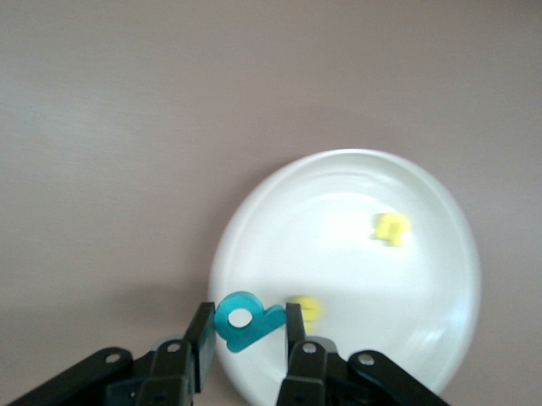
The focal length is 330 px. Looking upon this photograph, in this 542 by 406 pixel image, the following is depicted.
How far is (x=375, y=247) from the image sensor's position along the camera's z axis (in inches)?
9.99

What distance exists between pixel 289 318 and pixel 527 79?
33.1 centimetres

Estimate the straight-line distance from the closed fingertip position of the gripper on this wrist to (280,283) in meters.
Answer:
0.072

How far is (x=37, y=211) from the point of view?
0.672 ft

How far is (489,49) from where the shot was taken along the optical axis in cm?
29.8

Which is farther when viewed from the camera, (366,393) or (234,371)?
(234,371)

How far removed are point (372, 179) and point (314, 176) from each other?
0.047 meters

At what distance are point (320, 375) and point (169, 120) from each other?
18.9 cm

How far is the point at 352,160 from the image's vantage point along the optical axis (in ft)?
0.773

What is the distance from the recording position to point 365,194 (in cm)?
25.0

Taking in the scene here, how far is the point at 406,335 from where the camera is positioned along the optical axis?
0.841 feet

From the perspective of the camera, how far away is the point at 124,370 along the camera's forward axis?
0.349 feet

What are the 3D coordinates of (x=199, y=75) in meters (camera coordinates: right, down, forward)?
(-0.053, -0.092, 0.233)

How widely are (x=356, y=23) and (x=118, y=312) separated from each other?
282 millimetres

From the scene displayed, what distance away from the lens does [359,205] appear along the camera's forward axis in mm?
251

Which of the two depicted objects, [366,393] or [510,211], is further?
[510,211]

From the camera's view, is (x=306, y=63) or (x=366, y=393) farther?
(x=306, y=63)

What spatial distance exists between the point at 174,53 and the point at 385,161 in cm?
16.9

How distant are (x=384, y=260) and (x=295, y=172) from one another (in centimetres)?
10.3

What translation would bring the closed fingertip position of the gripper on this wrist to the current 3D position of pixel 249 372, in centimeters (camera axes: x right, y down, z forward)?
(-0.5, 5.1, 5.0)

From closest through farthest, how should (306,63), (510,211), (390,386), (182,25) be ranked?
(390,386), (182,25), (306,63), (510,211)

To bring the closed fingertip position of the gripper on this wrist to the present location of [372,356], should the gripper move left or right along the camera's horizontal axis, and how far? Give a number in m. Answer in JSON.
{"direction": "right", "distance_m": 0.044}

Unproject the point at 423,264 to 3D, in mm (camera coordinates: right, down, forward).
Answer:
(120, 48, 261)

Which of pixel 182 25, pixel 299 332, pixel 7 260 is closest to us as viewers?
pixel 299 332

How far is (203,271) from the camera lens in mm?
227

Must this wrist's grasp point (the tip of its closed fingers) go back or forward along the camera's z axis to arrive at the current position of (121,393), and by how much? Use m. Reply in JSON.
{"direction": "back", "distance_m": 0.061}

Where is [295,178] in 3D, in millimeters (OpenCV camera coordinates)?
(15, -18, 227)
